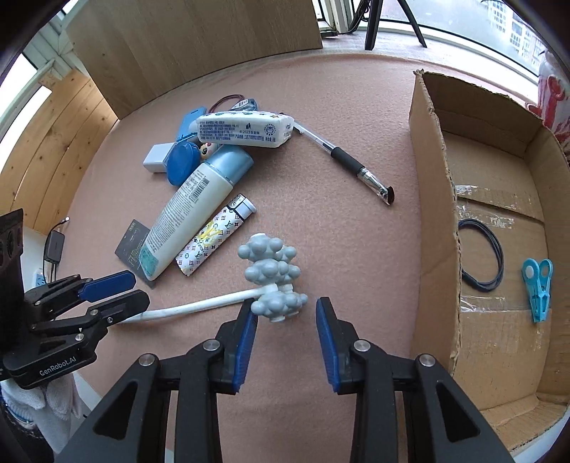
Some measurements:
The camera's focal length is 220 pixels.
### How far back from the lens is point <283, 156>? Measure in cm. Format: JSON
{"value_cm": 19.1}

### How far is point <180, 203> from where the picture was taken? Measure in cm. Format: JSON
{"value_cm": 17.0}

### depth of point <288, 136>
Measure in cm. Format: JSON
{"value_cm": 16.9}

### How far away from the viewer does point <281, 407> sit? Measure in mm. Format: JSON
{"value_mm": 125}

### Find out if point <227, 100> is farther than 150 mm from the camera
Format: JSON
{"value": true}

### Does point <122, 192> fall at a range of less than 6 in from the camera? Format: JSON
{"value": false}

